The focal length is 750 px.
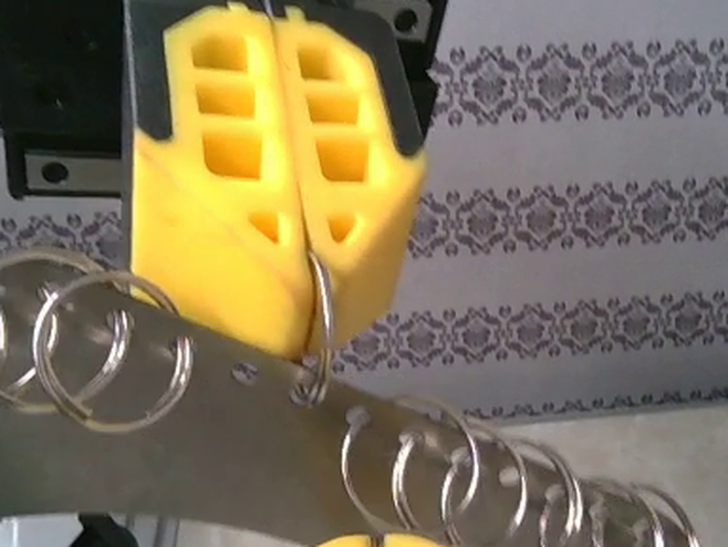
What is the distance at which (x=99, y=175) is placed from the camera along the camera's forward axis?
0.600 feet

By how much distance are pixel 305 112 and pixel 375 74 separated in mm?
20

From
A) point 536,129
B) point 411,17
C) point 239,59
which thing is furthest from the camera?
point 536,129

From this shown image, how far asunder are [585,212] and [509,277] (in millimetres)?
99

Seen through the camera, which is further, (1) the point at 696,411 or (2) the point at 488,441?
(1) the point at 696,411

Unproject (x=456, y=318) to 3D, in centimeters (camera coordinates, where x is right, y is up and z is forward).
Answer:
(9.8, -4.8, 78.6)

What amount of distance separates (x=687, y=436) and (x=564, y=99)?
0.363 meters

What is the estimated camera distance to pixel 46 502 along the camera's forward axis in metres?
0.114

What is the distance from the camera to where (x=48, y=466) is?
0.110 m

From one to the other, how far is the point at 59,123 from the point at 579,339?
2.373 feet

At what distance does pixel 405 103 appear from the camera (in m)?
0.140

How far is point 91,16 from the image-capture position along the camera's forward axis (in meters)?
0.155

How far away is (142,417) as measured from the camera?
0.108 metres

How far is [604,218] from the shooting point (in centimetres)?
74.6

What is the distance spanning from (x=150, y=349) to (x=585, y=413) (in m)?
0.822

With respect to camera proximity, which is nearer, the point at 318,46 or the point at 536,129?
the point at 318,46

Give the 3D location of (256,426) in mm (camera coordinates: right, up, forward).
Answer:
(-16, -23, 110)

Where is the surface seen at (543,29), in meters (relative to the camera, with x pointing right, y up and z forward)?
(0.157, 0.213, 0.652)

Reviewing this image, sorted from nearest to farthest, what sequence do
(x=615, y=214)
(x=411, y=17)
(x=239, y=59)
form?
(x=239, y=59)
(x=411, y=17)
(x=615, y=214)

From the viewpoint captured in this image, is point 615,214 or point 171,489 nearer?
point 171,489

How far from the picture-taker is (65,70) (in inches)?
6.32

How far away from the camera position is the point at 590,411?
0.862m

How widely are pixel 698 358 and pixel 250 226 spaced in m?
0.838
